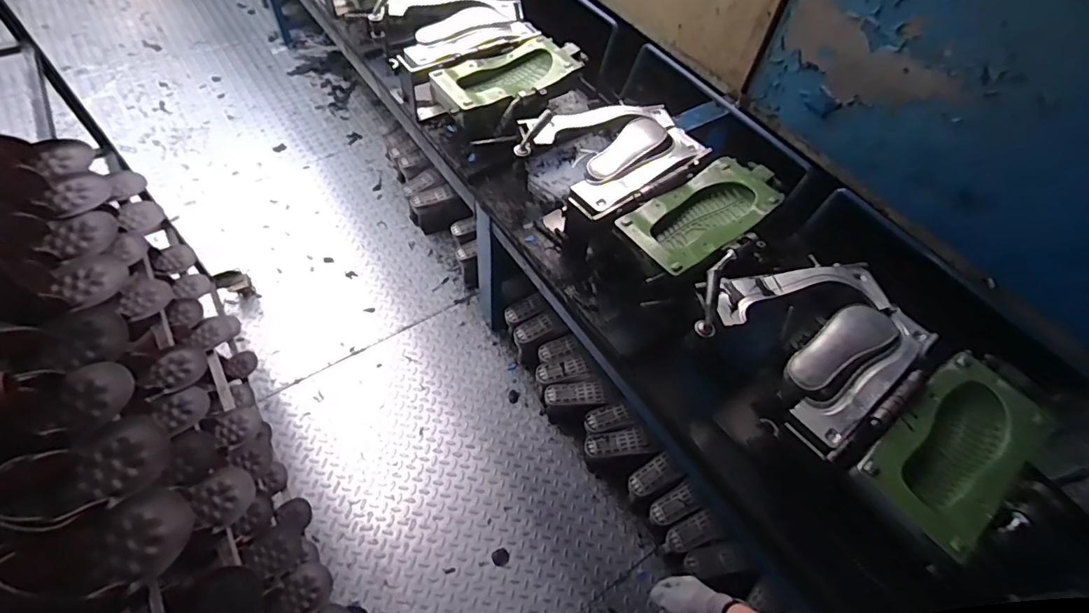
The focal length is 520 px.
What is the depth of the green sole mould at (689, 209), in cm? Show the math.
Endpoints: (642, 251), (773, 173)
Physical size ≈ 32.4 cm
Size in pixels = √((773 − 642)² + (251 − 173)²) = 152 px
Distance from the camera = focal length × physical size / size in pixels = 520 × 32.4 / 152 = 110.8 cm
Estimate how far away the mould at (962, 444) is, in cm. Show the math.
Endpoints: (1013, 386), (904, 525)
Physical size ≈ 29.1 cm
Size in pixels = √((1013 − 904)² + (525 − 386)²) = 177 px
Distance from the camera = focal length × physical size / size in pixels = 520 × 29.1 / 177 = 85.5 cm
